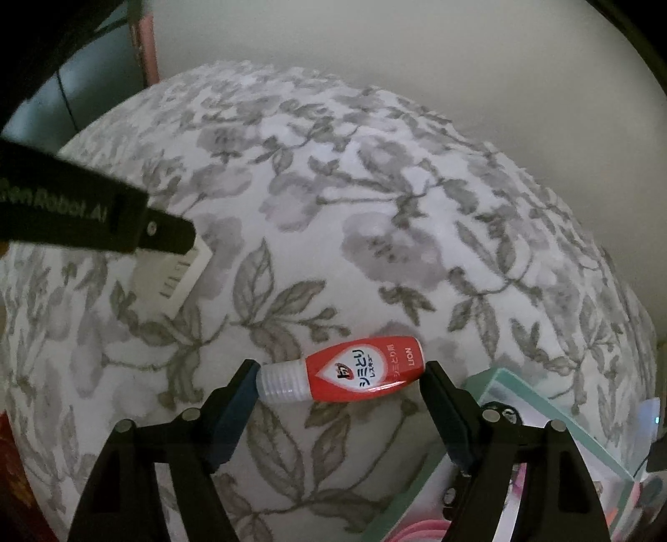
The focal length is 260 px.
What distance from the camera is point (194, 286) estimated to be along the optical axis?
14.6 cm

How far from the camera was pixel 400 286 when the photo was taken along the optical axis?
0.521ft

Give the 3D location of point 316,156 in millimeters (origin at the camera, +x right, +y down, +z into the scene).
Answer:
(-20, -126, 211)

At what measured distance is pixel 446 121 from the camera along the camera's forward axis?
0.949 ft

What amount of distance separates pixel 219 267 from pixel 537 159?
44.2cm

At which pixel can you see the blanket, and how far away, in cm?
[375, 209], 18.6 cm

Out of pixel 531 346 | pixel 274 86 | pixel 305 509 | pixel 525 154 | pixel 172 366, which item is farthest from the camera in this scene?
pixel 274 86

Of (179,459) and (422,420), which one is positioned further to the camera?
(422,420)

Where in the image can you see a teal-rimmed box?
(547, 411)

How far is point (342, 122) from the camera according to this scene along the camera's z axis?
24.8 cm

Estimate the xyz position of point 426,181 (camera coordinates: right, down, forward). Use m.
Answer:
(0.080, -0.102, 0.208)

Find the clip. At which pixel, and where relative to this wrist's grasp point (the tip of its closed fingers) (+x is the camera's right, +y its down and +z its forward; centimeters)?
(175, 279), offset (-9.8, -4.5, 0.1)

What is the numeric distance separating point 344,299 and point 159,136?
1.080ft

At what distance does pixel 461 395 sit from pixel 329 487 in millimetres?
82

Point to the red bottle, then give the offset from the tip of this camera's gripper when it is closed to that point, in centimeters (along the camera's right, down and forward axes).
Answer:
(359, 373), offset (0.7, -0.4, -2.8)

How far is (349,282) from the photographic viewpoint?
0.157m

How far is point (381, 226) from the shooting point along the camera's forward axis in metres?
0.179

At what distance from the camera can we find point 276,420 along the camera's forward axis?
11.8 centimetres

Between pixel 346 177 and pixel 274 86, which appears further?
pixel 274 86

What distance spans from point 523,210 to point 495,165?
80 millimetres

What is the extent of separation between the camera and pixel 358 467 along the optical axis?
0.110 m
